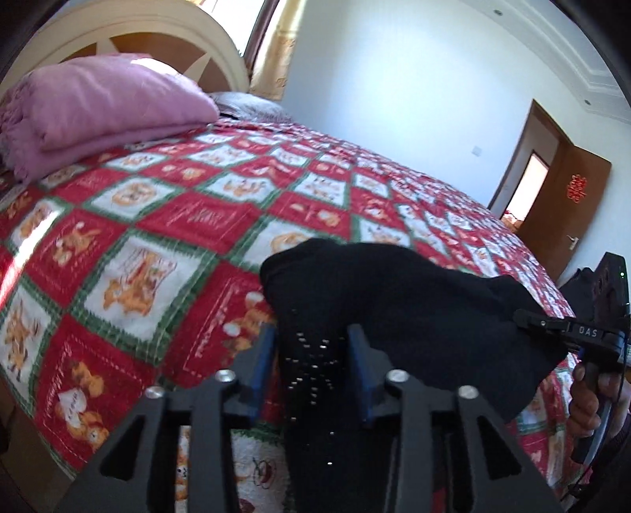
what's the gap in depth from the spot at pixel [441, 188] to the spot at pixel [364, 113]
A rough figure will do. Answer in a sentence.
The camera's distance to the spot at pixel [364, 113] is greater than its distance to the spot at pixel [441, 188] by 844 mm.
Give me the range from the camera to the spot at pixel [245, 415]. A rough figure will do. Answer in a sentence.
The spot at pixel [245, 415] sits 61 mm from the camera.
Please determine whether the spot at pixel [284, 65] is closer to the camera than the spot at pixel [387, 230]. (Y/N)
N.
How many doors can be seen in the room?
There is one door.
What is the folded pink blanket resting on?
The folded pink blanket is on the bed.
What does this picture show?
A gripper reaches toward a dark piece of clothing on a bed in a bedroom, with a hand holding a black device at the right edge.
